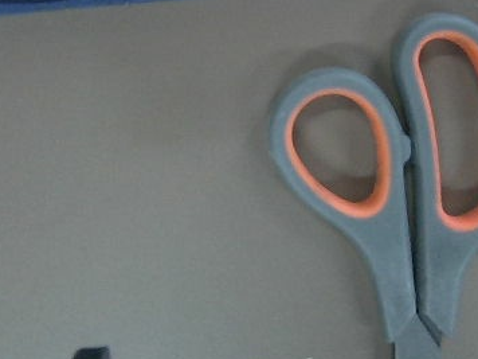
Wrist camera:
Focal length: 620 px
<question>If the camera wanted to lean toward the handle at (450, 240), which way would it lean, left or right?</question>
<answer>right</answer>
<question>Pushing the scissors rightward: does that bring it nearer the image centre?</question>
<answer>no</answer>
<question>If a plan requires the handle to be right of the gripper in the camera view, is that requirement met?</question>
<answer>yes</answer>
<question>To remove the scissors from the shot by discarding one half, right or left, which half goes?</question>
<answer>right</answer>
